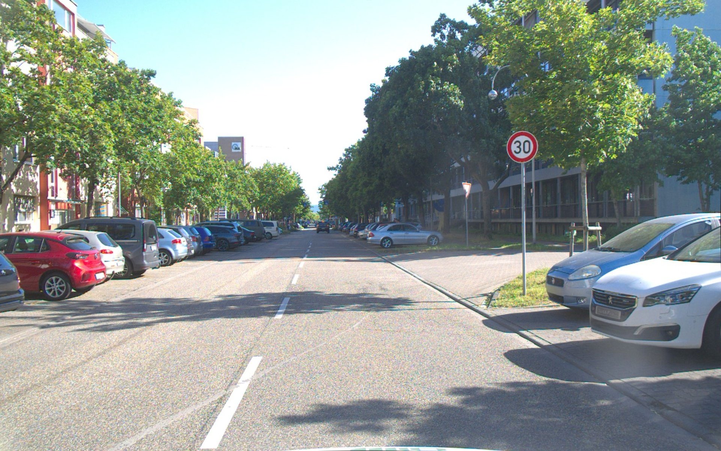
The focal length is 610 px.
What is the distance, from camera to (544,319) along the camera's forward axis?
9.62 meters

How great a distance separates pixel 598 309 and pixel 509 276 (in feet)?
28.1

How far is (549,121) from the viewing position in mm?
13717

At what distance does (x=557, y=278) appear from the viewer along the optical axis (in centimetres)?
987

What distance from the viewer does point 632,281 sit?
7.00 m

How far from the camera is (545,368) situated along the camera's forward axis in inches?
262

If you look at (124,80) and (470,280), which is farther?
(124,80)

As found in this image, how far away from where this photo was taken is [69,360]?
24.4 feet

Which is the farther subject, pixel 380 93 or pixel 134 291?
pixel 380 93

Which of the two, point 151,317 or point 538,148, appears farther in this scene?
point 538,148

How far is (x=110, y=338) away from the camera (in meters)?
8.96

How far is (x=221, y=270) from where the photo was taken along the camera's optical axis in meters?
21.5

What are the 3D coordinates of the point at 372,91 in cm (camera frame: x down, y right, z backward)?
(-792, 38, -3867)

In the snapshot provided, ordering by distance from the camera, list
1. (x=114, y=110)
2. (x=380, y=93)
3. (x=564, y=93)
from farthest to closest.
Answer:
(x=380, y=93) > (x=114, y=110) > (x=564, y=93)

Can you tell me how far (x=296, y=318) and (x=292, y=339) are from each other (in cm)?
196

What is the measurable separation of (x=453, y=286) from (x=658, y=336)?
27.9 feet

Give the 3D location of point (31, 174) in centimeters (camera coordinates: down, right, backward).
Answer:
(-268, -1992, -3609)

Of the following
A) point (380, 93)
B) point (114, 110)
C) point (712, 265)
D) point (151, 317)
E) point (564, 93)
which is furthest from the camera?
point (380, 93)

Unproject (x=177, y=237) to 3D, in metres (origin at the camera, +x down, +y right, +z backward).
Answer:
(0.58, -7.47, -24.03)

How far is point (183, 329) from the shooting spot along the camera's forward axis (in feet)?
31.1

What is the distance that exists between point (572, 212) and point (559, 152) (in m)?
35.1

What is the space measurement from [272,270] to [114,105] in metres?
15.3

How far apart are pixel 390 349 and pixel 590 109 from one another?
809 centimetres
